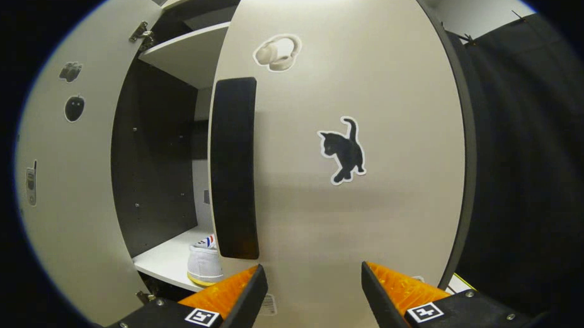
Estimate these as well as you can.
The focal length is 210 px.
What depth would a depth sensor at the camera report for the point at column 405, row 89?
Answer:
about 14.8 cm
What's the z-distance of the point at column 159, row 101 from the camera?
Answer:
about 37.7 cm
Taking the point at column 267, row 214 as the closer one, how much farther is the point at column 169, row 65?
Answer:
about 19.3 cm
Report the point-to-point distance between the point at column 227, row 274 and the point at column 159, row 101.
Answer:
about 43.8 cm
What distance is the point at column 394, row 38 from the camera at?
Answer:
about 14.8 cm
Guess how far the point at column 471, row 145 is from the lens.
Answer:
about 14.0 cm
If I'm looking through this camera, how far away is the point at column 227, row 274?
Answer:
about 16.4 cm
